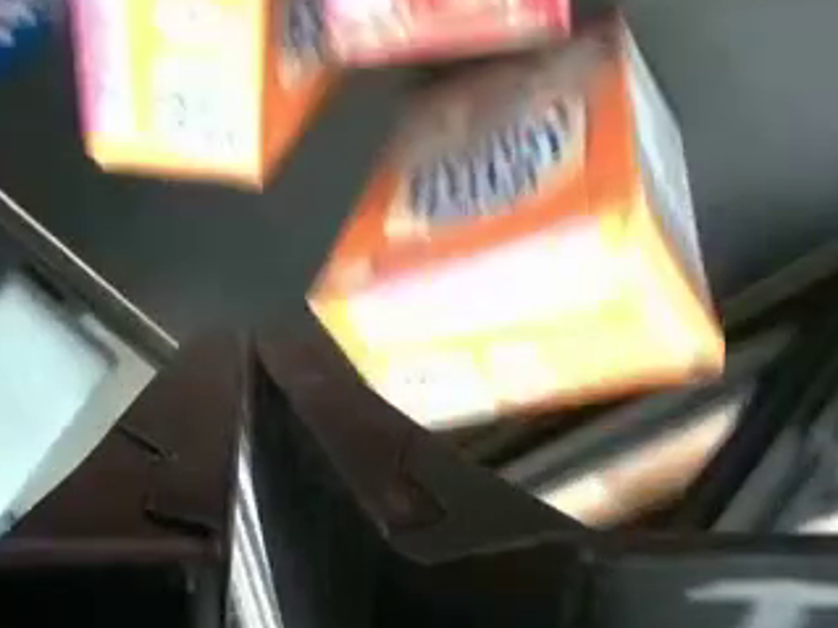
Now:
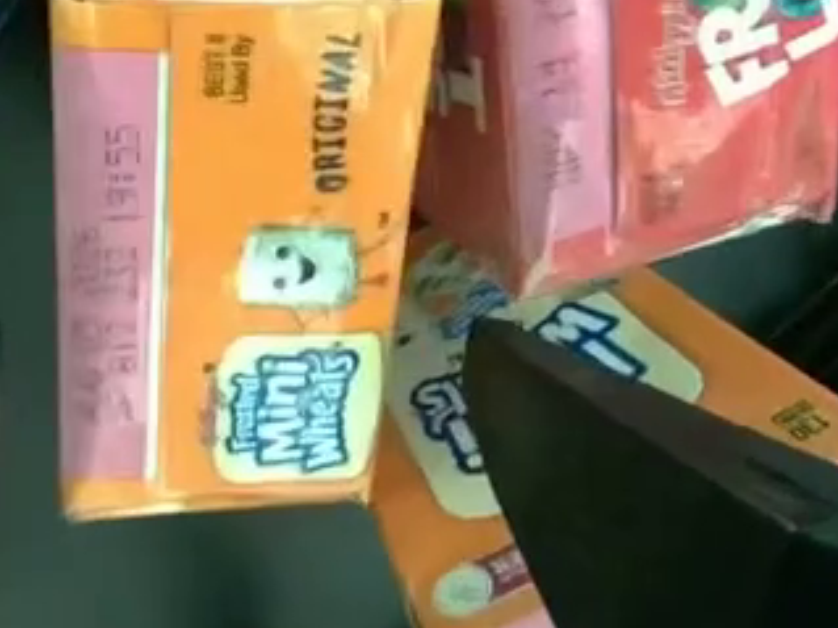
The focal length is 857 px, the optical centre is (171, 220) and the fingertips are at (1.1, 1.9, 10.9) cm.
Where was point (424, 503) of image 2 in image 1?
[373, 224]
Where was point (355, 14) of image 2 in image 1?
out of view
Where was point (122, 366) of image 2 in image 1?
[108, 69]
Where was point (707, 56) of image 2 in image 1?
out of view
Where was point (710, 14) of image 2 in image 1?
out of view
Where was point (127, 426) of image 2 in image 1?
[114, 105]
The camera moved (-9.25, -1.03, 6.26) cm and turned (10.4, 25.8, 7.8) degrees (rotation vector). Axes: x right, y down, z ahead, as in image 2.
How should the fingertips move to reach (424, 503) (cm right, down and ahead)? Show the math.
In image 1: (373, 224)
Lens distortion: small
With the camera's turn undone = (373, 224) rotated by (-10.4, -25.8, -7.8) degrees = (-10, 382)
Shift in x = -10 − 424 = -434 px
Pixels from centre = -10 − 171 = -181 px
Depth = (focal length × move right − pixels from centre × move ahead) ÷ shift = (857 × (-9.25) − (-181) × 6.26) ÷ (-434) = (-7927.25 − (-1133.06)) ÷ (-434) = -6794.19 ÷ (-434) = 15.7 cm
Right of the camera = (x − centre x) × depth ÷ focal length = (424 − 171) × 15.7 ÷ 857 = 4.6 cm
Down from the camera = (y − centre y) × depth ÷ focal length = (503 − 220) × 15.7 ÷ 857 = 5.2 cm
From the fingertips = (right, down, depth) − fingertips = (4.6, 5.2, 15.7) − (1.1, 1.9, 10.9) = (3.5, 3.3, 4.8) cm
Between the fingers? no
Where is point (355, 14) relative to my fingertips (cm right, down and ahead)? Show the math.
In image 1: out of view, so can't triangulate
Depth ≈ 9.3 cm
Right of the camera = (x − centre x) × depth ÷ focal length = (355 − 171) × 9.3 ÷ 857 = 2.0 cm
Down from the camera = (y − centre y) × depth ÷ focal length = (14 − 220) × 9.3 ÷ 857 = -2.2 cm
From the fingertips = (right, down, depth) − fingertips = (2.0, -2.2, 9.3) − (1.1, 1.9, 10.9) = (0.9, -4.1, -1.6) cm
Between the fingers? no
